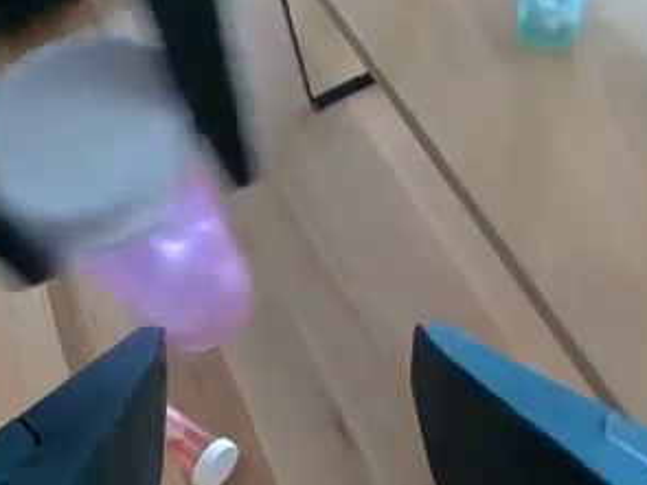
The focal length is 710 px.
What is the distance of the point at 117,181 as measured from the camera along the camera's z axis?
3.41 inches

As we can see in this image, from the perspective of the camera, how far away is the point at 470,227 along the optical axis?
40.3 cm

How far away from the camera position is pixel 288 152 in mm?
447

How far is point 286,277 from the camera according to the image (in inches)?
15.95

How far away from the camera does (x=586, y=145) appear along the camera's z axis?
24.5 centimetres

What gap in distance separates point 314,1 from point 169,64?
0.442 metres

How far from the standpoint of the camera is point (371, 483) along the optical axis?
0.345 metres

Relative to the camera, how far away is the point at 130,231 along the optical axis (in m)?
0.090

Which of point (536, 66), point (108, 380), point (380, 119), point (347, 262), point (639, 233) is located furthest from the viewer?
point (380, 119)

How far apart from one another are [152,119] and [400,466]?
0.951 ft

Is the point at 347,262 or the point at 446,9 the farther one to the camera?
the point at 347,262

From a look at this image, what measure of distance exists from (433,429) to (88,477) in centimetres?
5.2

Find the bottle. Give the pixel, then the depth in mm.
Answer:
(143, 242), 98 mm

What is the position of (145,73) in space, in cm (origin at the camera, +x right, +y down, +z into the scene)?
(-2.4, -2.3, 9.4)

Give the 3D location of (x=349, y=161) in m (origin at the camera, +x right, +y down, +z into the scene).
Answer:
(0.015, -0.050, 0.437)

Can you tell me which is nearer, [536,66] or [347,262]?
[536,66]

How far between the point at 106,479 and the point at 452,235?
1.137 feet

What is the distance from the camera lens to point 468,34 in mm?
276
